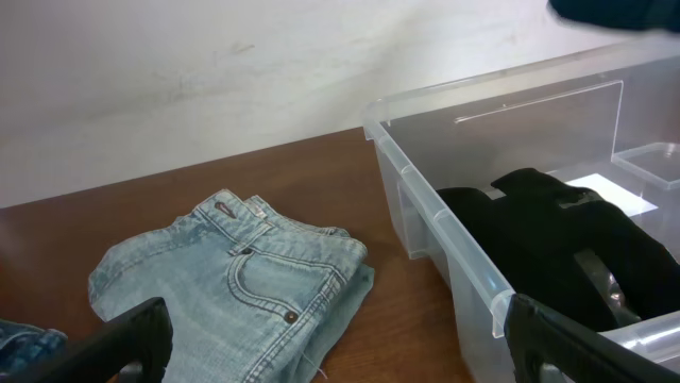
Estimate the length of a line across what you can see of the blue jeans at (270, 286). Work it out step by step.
True size ≈ 25.6 cm
Endpoints: (89, 286), (371, 286)
Apparent size = 371 − 89 = 282 px
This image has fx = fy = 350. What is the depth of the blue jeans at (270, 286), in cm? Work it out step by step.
Depth = focal length × true size / apparent size = 350 × 25.6 / 282 = 31.8 cm
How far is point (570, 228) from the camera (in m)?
0.25
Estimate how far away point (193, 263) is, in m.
0.32
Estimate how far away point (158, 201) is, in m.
0.53
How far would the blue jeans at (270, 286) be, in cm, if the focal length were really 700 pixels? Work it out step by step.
Depth = focal length × true size / apparent size = 700 × 25.6 / 282 = 63.5 cm
